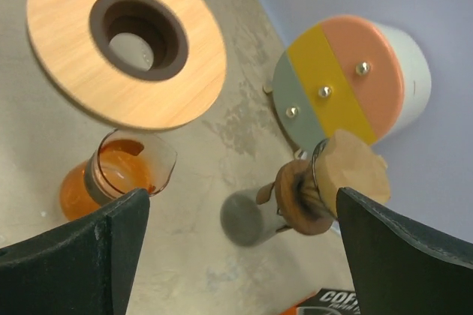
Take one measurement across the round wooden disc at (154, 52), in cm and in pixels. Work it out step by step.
True size ~ 11.7 cm
Endpoints: (34, 52), (225, 52)
Size in pixels = 225 - 34 = 191 px
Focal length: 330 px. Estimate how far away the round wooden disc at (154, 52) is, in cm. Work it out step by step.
Distance = focal length * true size / size in pixels = 330 * 11.7 / 191 = 20.2 cm
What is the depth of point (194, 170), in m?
0.50
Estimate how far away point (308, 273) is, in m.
0.57
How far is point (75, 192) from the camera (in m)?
0.35
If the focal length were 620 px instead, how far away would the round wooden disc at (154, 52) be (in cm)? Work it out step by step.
Distance = focal length * true size / size in pixels = 620 * 11.7 / 191 = 38.0 cm
